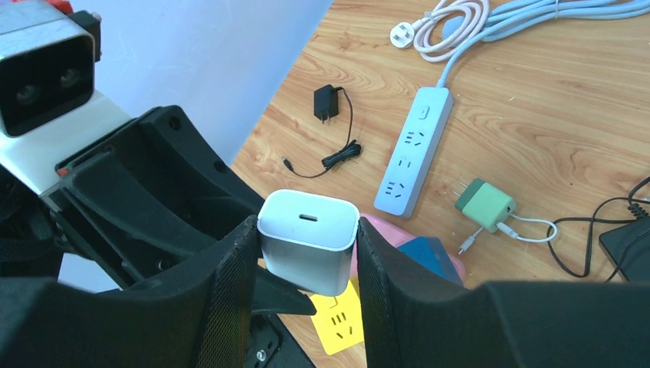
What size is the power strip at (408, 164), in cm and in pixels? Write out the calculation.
Physical size ≈ 17.2 cm
Edges: (391, 213), (438, 87)
Size in the image = sqrt((438 - 391)^2 + (213 - 87)^2) = 134 px
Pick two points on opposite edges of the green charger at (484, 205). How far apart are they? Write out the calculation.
Physical size ≈ 4.0 cm
Edges: (474, 221), (496, 188)
Size in the image = sqrt((496 - 474)^2 + (221 - 188)^2) = 40 px
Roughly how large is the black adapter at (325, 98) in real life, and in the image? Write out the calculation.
Physical size ≈ 6.1 cm
Edges: (324, 120), (327, 85)
Size in the image = sqrt((327 - 324)^2 + (120 - 85)^2) = 35 px
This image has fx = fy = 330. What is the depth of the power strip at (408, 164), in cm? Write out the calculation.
Distance = focal length * physical size / size in the image = 330 * 17.2 / 134 = 42.4 cm
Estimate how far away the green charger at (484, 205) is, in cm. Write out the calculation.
Distance = focal length * physical size / size in the image = 330 * 4.0 / 40 = 33.0 cm
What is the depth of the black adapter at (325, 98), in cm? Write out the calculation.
Distance = focal length * physical size / size in the image = 330 * 6.1 / 35 = 57.5 cm
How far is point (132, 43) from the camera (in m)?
0.54
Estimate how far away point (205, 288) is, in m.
0.08
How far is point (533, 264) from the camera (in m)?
0.32
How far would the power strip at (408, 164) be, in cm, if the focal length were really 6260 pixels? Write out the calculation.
Distance = focal length * physical size / size in the image = 6260 * 17.2 / 134 = 803.5 cm
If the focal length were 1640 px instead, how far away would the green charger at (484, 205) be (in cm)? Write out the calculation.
Distance = focal length * physical size / size in the image = 1640 * 4.0 / 40 = 164.0 cm
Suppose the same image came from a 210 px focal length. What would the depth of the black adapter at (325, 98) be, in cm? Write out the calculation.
Distance = focal length * physical size / size in the image = 210 * 6.1 / 35 = 36.6 cm
